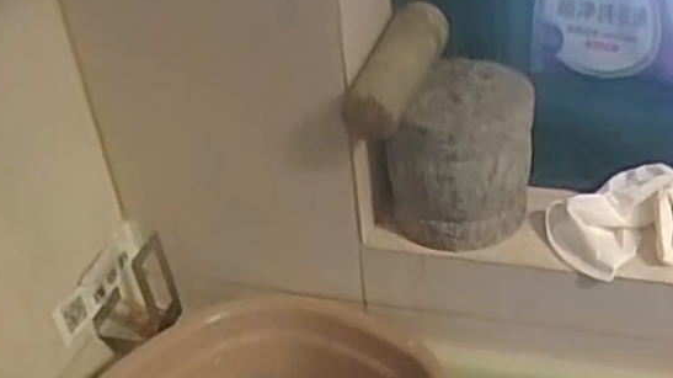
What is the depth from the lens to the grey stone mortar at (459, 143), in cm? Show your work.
Edges: (459, 57), (459, 252)
Actual size parallel to the image plane: about 14.4 cm
Size in the image = 252 - 57 = 195 px
Focal length: about 860 px
Distance from the camera = focal length * actual size / size in the image = 860 * 14.4 / 195 = 63.5 cm
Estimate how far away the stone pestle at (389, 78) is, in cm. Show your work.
Edges: (434, 5), (355, 136)
Actual size parallel to the image plane: about 10.4 cm
Size in the image = sqrt((434 - 355)^2 + (136 - 5)^2) = 153 px
Distance from the camera = focal length * actual size / size in the image = 860 * 10.4 / 153 = 58.5 cm
